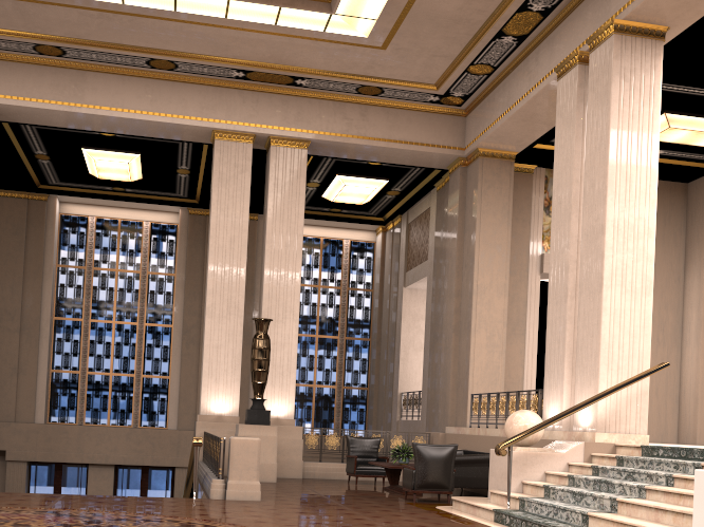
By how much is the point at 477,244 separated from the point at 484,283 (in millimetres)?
747

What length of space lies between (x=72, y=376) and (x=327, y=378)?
657 centimetres

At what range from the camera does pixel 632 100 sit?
40.4 feet

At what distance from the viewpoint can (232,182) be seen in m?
17.7

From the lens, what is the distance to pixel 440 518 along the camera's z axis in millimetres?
10555

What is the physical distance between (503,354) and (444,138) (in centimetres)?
433

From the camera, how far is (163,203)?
78.6 feet

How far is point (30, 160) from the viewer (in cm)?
2108

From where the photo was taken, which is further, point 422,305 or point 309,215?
point 309,215

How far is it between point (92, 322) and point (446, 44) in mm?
12519

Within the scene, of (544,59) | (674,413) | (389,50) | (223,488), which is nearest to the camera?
(223,488)

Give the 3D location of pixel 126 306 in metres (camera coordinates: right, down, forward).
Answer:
(-5.81, 1.12, 24.14)

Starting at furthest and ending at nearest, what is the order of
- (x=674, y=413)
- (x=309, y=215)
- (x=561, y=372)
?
(x=309, y=215)
(x=674, y=413)
(x=561, y=372)

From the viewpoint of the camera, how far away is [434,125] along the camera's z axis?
18481 millimetres

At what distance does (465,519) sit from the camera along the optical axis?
416 inches

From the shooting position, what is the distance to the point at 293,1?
48.7ft

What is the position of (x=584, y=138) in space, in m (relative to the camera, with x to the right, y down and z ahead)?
(3.21, -1.70, 13.25)

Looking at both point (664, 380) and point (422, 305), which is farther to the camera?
point (422, 305)

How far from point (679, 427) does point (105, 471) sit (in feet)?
44.3

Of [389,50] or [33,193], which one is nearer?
[389,50]

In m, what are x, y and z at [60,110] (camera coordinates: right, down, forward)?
(-5.15, -2.67, 17.12)

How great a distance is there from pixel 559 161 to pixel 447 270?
18.0ft

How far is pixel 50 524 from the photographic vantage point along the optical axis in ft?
27.2
